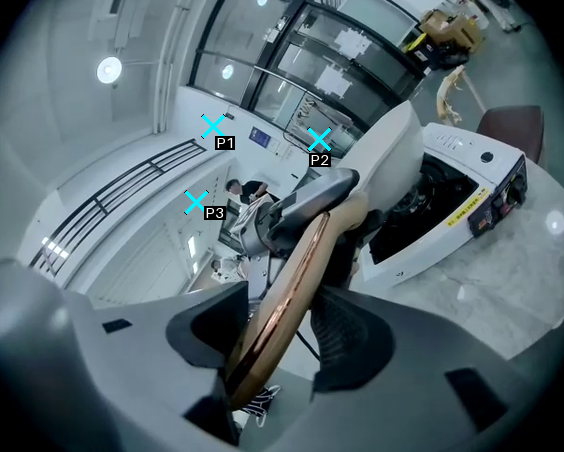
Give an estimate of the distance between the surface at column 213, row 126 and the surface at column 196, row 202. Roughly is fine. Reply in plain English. Looks like 6 feet.
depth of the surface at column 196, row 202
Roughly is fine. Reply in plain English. Looks like 10 feet.
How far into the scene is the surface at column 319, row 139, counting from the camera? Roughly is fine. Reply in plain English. Roughly 8 feet from the viewpoint.
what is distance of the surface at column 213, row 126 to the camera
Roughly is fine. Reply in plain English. Approximately 8 feet.
